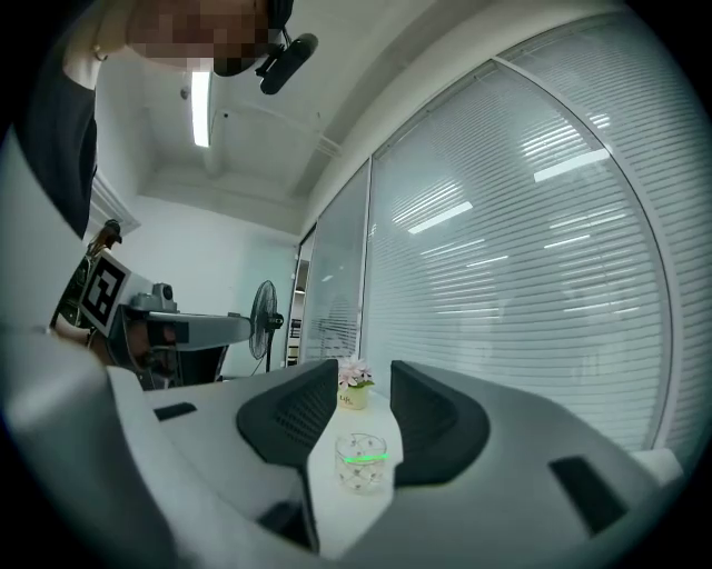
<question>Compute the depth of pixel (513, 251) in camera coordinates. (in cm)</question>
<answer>36.3 centimetres</answer>
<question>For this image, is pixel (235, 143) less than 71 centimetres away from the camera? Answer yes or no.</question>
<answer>no</answer>
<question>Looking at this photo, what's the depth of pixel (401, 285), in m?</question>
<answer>0.713 metres</answer>
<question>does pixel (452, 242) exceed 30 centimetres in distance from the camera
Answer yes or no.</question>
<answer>yes</answer>
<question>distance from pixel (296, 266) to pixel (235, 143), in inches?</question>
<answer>86.9 inches</answer>
